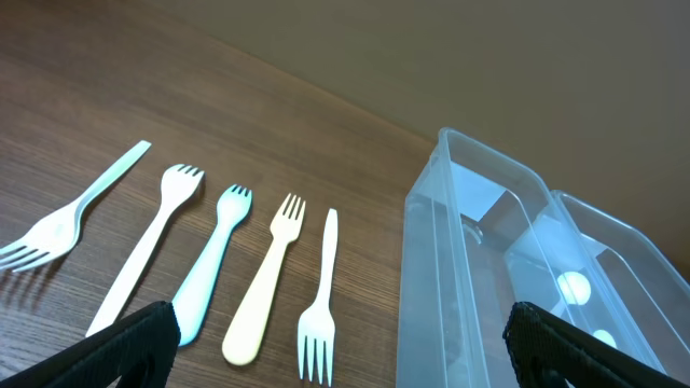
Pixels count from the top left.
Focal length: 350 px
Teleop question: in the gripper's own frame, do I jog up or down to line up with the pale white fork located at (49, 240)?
down
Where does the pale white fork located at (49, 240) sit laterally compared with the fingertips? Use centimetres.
left 18.3 cm
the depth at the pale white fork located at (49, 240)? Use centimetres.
21.4 cm
